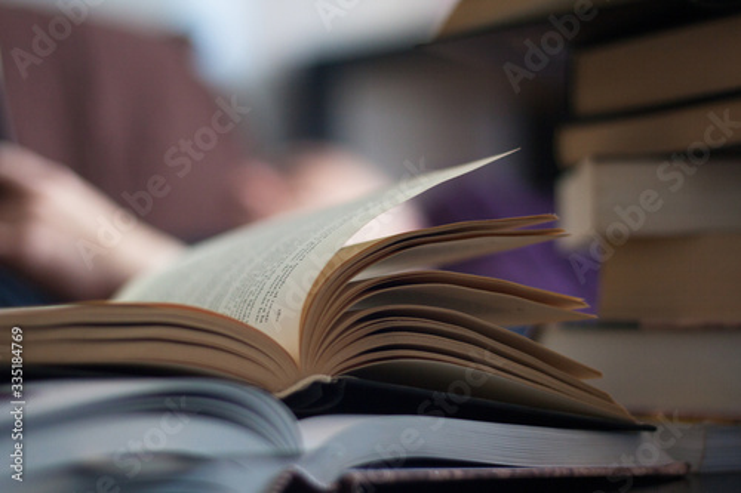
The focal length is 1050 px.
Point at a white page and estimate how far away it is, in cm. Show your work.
Location: (274, 261)
Endpoints: (120, 299), (512, 151)
Size in pixels = √((512 - 120)² + (299 - 151)²) = 419 px
Real size ≈ 16.0 cm
Depth = focal length × real size / size in pixels = 1050 × 16.0 / 419 = 40.1 cm
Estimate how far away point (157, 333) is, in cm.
36.7
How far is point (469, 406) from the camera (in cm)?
37.5
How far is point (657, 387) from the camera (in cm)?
41.5
